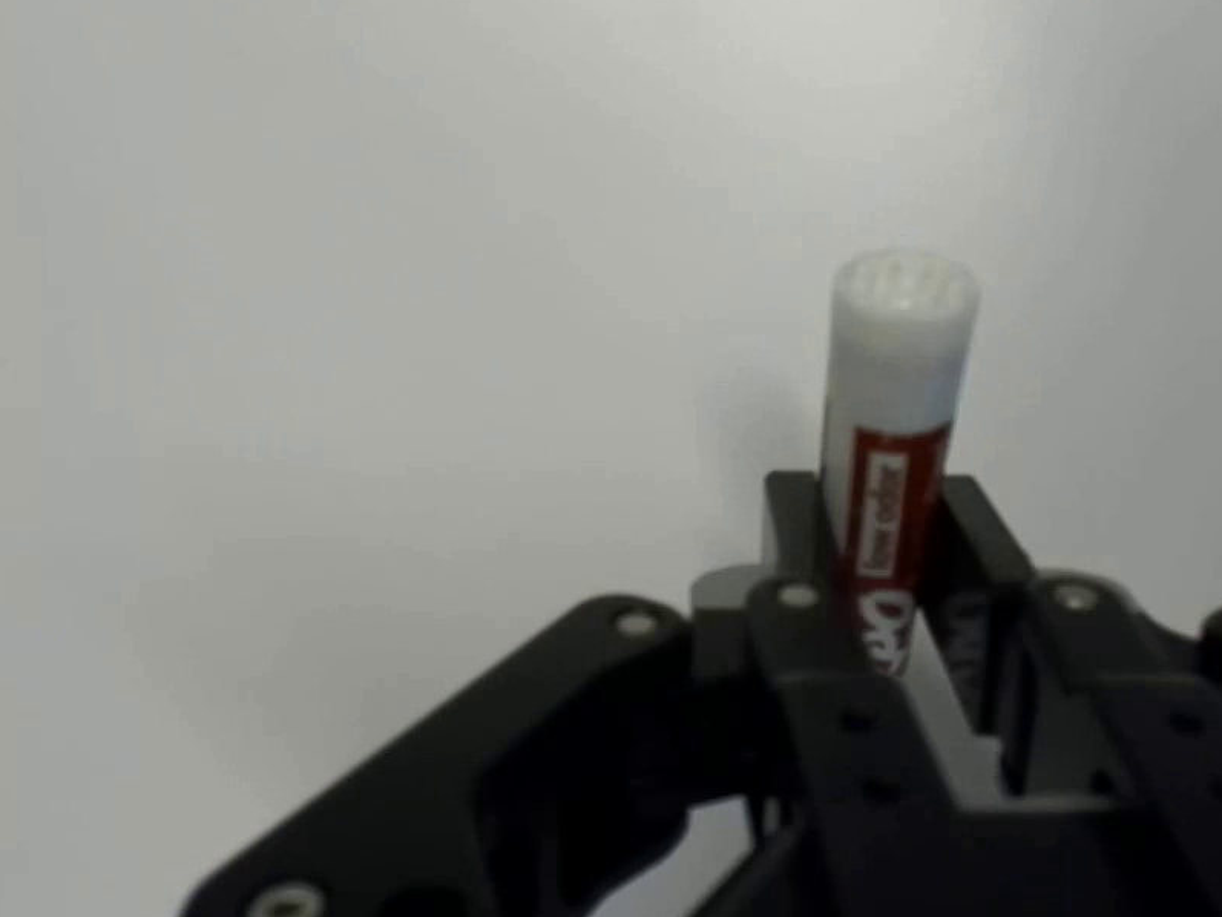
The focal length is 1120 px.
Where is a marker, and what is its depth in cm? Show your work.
Pixel: (903, 292)
Opposite edges: (823, 448), (941, 468)
Size in pixels = √((941 - 823)² + (468 - 448)²) = 120 px
True size ≈ 1.6 cm
Depth = focal length · true size / size in pixels = 1120 · 1.6 / 120 = 14.9 cm
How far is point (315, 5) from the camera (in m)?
0.228
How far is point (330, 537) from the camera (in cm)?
22.9
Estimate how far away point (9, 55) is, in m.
0.230
